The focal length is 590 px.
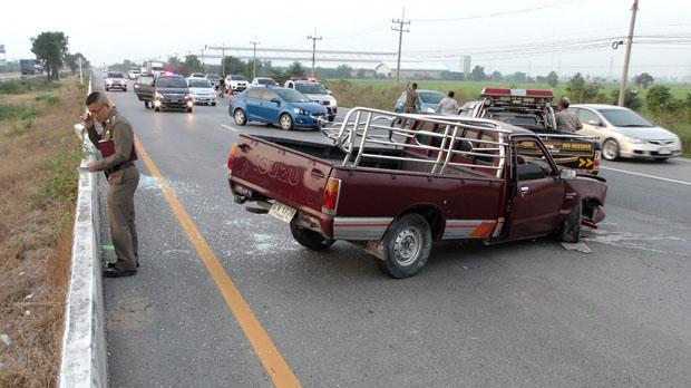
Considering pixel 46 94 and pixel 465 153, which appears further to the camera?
pixel 46 94

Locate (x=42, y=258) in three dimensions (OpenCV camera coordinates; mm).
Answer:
(-3241, 686, 6312)

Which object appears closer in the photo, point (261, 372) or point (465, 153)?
point (261, 372)

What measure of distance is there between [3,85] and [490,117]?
233 feet

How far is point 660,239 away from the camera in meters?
7.75

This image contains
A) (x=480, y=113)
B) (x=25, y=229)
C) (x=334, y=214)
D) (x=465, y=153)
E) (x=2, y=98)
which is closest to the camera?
(x=334, y=214)

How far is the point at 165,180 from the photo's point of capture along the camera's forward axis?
33.7 ft

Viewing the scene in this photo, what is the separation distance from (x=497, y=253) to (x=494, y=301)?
1.60 meters

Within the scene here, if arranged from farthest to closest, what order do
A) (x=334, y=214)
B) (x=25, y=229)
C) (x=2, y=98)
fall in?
(x=2, y=98), (x=25, y=229), (x=334, y=214)

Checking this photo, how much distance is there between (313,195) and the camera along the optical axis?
203 inches

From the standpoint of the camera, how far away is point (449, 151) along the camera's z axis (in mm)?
6113

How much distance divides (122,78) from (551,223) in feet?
162

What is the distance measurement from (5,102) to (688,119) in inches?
1879

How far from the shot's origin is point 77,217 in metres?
5.80

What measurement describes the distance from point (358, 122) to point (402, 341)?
223 cm

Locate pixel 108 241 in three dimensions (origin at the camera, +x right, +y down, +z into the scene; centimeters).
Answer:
(-262, 52, 651)

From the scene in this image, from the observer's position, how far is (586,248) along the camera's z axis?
7.13 m

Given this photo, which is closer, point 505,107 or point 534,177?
point 534,177

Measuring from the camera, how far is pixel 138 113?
26109 mm

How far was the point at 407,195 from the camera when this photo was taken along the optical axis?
17.6 feet

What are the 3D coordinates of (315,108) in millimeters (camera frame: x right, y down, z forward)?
(-1072, -3094, 21391)

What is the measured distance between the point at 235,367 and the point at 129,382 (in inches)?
25.8

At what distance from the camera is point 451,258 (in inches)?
257
